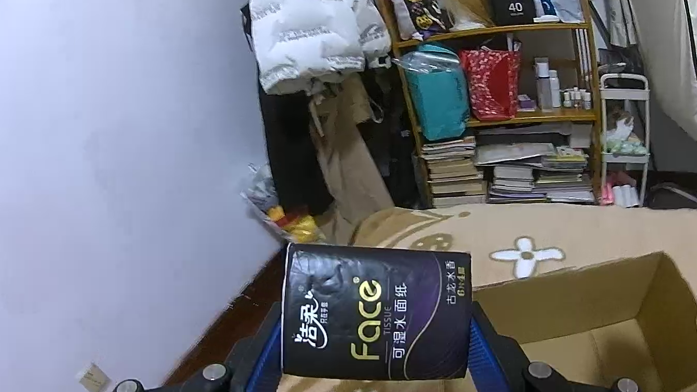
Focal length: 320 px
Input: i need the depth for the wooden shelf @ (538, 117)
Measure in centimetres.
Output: 96.2 cm, roughly.
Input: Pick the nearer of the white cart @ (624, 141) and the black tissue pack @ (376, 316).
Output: That's the black tissue pack.
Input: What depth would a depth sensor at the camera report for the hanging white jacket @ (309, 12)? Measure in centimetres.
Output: Looks like 69.6 cm.
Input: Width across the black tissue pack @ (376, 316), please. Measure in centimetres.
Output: Just about 4.3 cm.
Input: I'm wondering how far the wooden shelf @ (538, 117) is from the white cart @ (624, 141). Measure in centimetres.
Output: roughly 34.4 cm
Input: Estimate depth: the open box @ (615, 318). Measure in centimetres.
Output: I'd estimate 28.1 cm.
